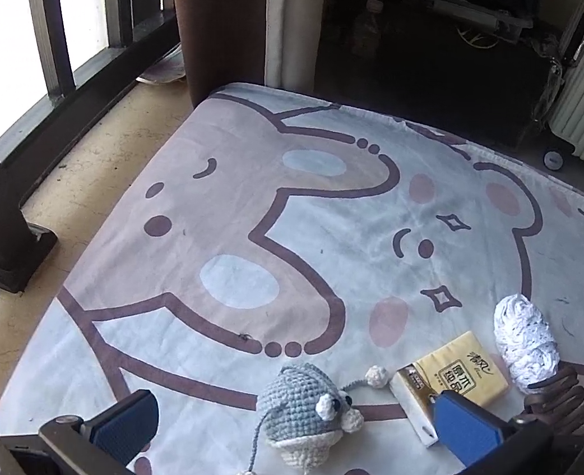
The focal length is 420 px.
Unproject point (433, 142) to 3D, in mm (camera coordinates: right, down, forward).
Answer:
(169, -118, 477)

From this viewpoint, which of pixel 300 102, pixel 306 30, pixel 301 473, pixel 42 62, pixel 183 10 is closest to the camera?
pixel 301 473

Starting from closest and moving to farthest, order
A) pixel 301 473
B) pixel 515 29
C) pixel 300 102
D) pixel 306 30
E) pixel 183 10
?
pixel 301 473 < pixel 183 10 < pixel 306 30 < pixel 300 102 < pixel 515 29

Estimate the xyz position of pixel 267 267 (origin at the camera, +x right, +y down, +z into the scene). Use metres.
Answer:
(-0.020, 0.024, 0.337)

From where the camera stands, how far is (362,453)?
0.244 meters

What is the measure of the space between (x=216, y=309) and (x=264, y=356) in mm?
53

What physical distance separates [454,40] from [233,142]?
20.53 inches

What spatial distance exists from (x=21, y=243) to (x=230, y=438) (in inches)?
11.56

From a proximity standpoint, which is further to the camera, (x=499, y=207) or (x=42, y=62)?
(x=499, y=207)

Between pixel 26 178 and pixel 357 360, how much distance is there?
34.9 centimetres

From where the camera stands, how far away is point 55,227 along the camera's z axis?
41.8 centimetres

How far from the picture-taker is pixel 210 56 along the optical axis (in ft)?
1.573

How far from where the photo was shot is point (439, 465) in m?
0.241

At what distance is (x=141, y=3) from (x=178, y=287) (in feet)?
1.496

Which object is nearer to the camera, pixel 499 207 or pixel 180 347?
pixel 180 347

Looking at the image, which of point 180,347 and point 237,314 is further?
point 237,314

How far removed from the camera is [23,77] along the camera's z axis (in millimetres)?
348

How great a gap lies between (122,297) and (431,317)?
24.8 centimetres

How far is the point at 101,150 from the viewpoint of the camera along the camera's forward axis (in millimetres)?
512

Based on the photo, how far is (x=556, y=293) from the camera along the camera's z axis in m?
0.359

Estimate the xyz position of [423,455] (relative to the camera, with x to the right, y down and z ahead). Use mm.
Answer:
(91, 146, 245)

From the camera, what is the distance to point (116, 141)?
1.727 feet

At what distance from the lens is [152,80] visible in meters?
0.599
